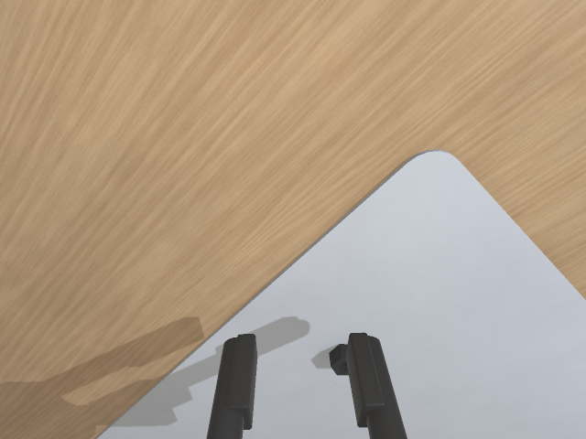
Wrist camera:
**closest to cam between pixel (88, 96) and pixel (353, 214)? Tell me briefly.**
Pixel (88, 96).

**Out of pixel (205, 143) and the nut near (338, 358), which is closer in? Tell me briefly.**
Pixel (205, 143), it seems.

**is pixel (126, 58) closer than 20 centimetres to the camera
(Y/N)**
Y.

**Which of pixel (165, 277) or pixel (92, 380) is the shorter distance from the camera? Tell me briefly.**
Pixel (165, 277).

**Is pixel (541, 384) more distant from the camera than 8 centimetres? (Y/N)**
Y.

